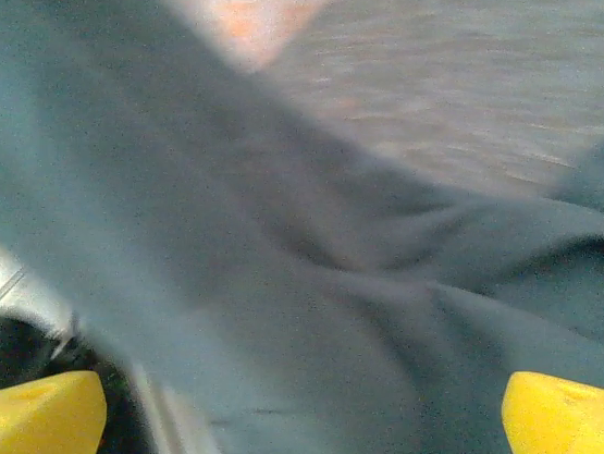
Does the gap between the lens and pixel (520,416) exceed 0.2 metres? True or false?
false
